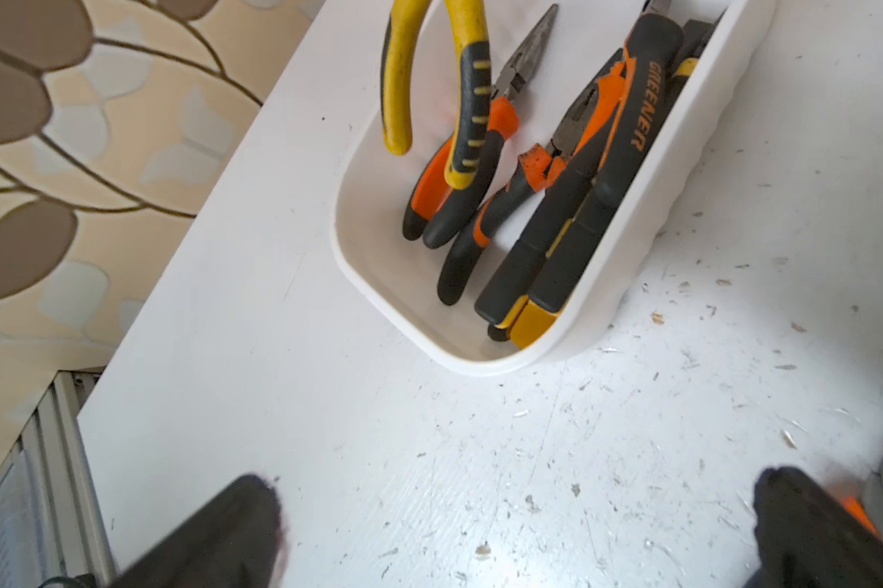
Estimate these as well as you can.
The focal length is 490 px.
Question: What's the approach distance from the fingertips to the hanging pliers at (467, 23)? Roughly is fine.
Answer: 5 inches

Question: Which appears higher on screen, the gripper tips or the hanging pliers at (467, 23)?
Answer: the hanging pliers at (467, 23)

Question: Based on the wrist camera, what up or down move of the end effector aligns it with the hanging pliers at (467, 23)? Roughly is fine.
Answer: 3 inches up

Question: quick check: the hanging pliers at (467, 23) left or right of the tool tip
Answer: left

